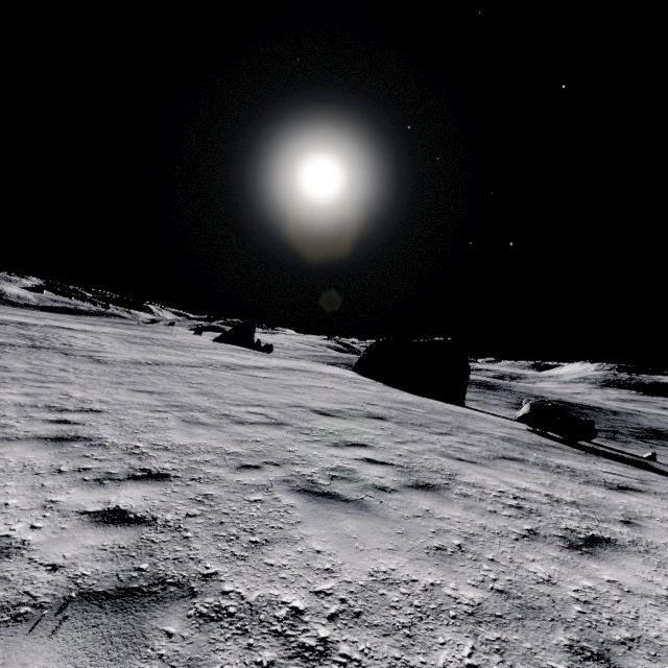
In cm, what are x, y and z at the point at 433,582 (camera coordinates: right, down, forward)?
(90, 224, 301)

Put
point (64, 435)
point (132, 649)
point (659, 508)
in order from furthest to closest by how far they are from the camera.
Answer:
point (659, 508)
point (64, 435)
point (132, 649)

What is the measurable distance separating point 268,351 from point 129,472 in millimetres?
52132

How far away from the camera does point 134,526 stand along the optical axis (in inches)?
126

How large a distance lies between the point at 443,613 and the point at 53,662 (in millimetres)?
2593

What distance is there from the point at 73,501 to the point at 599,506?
7616 millimetres

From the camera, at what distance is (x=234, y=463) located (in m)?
5.18

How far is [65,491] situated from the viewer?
3.71m

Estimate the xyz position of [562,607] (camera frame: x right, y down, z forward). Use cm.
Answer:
(200, 240, 292)

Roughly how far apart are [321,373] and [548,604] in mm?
23058

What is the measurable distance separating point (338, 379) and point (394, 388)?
440cm

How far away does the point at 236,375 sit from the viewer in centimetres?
1734

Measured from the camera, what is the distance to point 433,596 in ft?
9.30

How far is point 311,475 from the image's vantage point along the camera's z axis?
196 inches

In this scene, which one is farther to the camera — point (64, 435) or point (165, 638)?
point (64, 435)

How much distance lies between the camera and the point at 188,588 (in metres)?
2.54

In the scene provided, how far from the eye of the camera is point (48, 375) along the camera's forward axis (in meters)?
11.1

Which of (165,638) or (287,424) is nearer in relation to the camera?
(165,638)

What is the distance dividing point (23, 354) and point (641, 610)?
21.3 meters

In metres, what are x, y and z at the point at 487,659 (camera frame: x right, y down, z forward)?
(1.06, 2.24, 2.30)

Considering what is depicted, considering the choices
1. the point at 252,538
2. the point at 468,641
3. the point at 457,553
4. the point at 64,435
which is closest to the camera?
the point at 468,641

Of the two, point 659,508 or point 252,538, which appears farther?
point 659,508

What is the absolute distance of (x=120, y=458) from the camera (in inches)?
190
